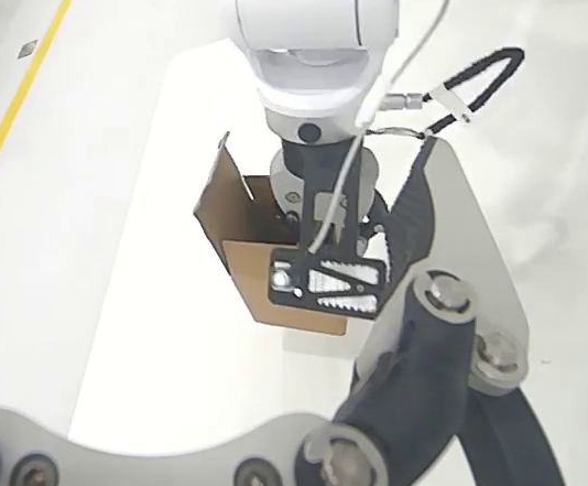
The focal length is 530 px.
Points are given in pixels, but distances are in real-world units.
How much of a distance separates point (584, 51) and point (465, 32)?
0.125 metres

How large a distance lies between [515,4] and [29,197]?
5.756 ft

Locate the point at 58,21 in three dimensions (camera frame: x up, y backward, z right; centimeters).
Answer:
(116.5, -251.5, -123.2)

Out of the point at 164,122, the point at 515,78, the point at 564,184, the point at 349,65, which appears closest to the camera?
the point at 349,65

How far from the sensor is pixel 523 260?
0.537 metres

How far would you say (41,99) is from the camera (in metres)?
2.179

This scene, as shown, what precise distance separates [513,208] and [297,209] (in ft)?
0.795

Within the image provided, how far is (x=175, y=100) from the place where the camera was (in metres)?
0.809

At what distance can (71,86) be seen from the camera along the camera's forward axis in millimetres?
2142

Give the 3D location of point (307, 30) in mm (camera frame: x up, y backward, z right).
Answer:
(119, -296, 11)

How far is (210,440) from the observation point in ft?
1.824

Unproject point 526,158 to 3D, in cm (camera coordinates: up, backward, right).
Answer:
(8.5, -57.4, 22.3)

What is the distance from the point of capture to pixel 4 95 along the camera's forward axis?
234.1 cm

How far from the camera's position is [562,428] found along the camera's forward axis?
1.560 ft

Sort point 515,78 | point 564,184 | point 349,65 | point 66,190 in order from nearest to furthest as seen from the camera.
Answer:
point 349,65 → point 564,184 → point 515,78 → point 66,190

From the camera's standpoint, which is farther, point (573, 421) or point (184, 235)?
point (184, 235)

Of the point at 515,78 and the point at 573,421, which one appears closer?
the point at 573,421

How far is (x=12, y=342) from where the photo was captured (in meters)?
1.579

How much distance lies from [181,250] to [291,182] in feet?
0.999

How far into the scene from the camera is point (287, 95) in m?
0.336

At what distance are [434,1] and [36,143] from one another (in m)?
1.820

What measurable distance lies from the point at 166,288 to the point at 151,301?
25 millimetres

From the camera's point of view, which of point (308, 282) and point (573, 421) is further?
point (573, 421)
